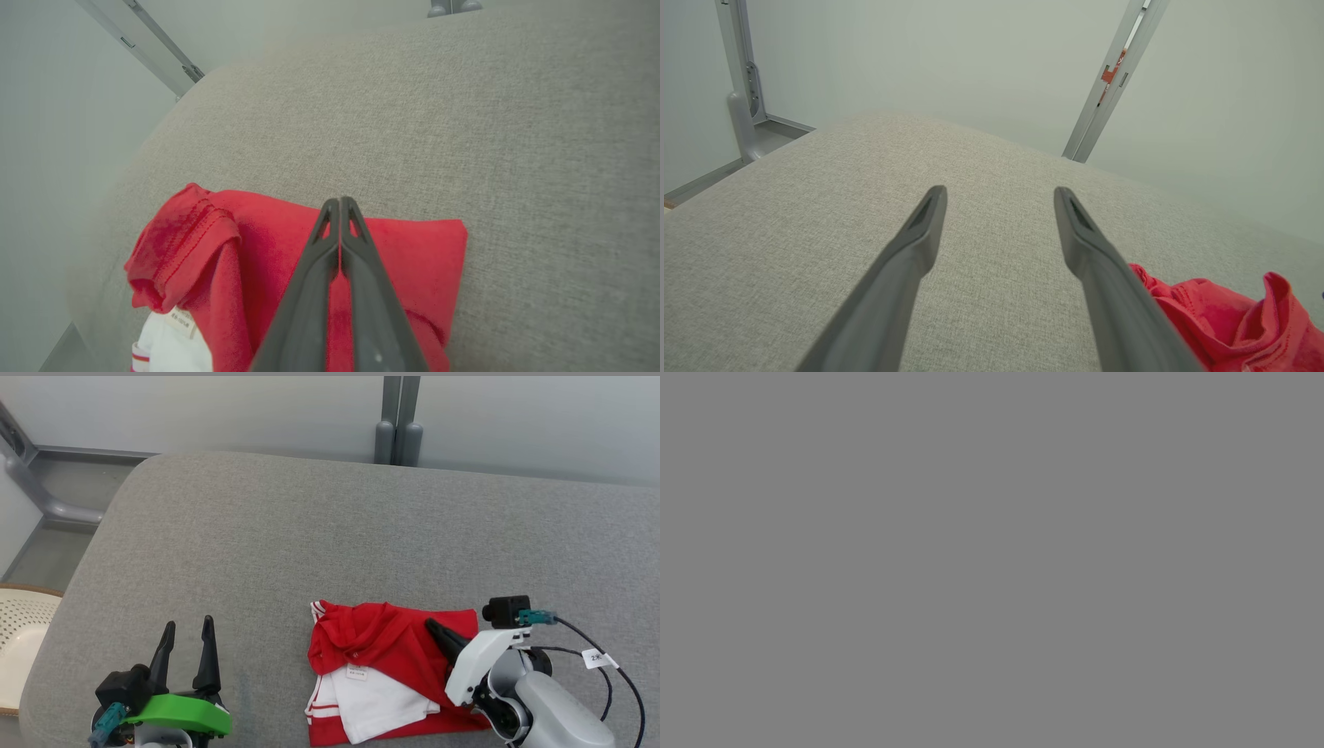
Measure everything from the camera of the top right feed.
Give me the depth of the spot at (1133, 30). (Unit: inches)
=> About 24.0 in.
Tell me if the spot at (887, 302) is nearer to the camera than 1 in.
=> No.
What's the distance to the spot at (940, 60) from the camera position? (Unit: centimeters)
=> About 70.8 cm.
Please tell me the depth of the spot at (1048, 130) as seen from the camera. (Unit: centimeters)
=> About 76.3 cm.
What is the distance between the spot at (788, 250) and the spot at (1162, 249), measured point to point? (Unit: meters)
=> About 0.371 m.
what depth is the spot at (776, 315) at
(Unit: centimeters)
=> About 16.8 cm.
